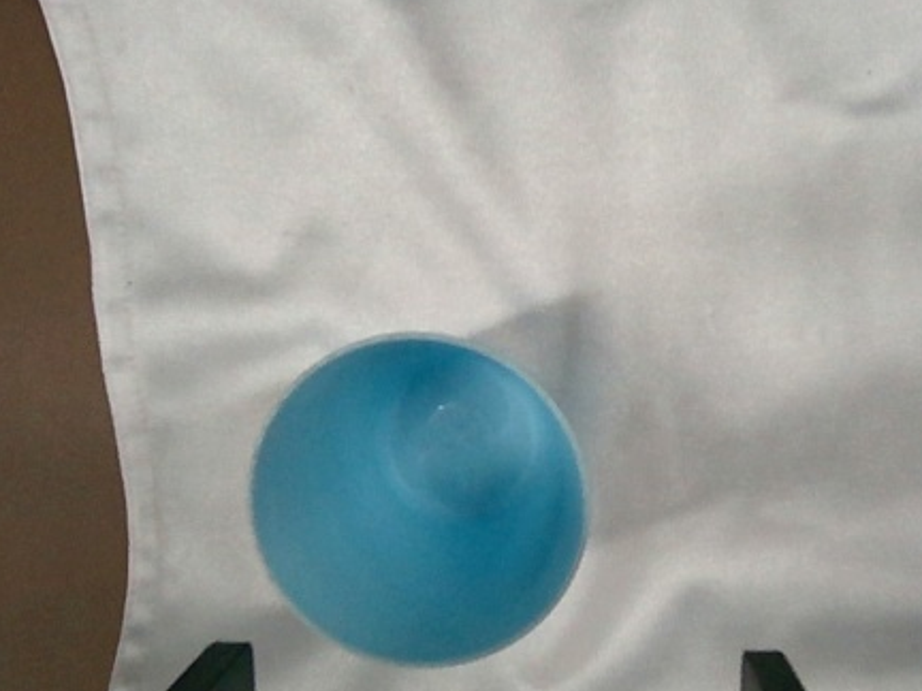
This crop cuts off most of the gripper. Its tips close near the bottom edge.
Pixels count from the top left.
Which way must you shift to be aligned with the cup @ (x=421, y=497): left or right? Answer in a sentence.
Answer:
In this image, the cup @ (x=421, y=497) sits on the gripper's left.
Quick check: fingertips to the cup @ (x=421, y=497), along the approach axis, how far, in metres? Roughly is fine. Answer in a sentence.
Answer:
Along the tool axis, the cup @ (x=421, y=497) sits beyond the tool tip by 0.10 metres.
